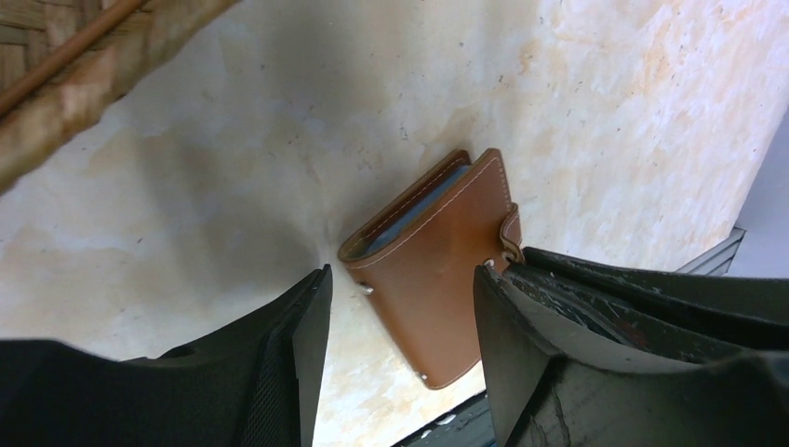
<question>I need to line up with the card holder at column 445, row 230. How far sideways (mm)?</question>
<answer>Should be 17 millimetres right.</answer>
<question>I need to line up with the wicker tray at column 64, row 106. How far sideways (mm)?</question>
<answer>Should be 74 millimetres left.</answer>
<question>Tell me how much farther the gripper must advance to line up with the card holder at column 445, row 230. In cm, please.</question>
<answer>About 2.0 centimetres.</answer>
